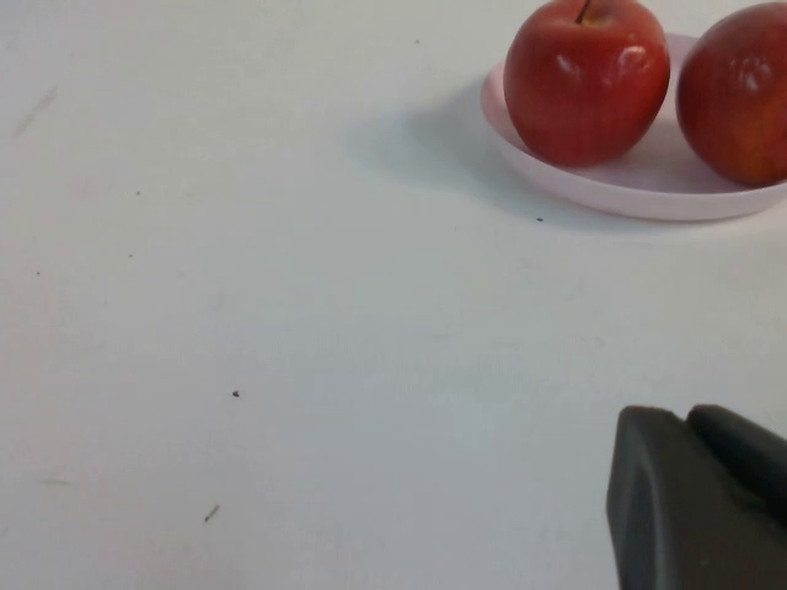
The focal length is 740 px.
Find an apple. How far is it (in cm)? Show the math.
Position in the image: (585, 74)
Edges: (504, 83), (668, 83)
Size in the image = 668 - 504 = 164 px
True size ≈ 7.7 cm
Distance from the camera = focal length * true size / size in the image = 740 * 7.7 / 164 = 34.7 cm
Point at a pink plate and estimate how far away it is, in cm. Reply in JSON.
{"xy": [659, 181], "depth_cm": 37.7}
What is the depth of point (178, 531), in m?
0.24
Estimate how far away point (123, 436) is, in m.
0.27
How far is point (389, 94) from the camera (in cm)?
46.9
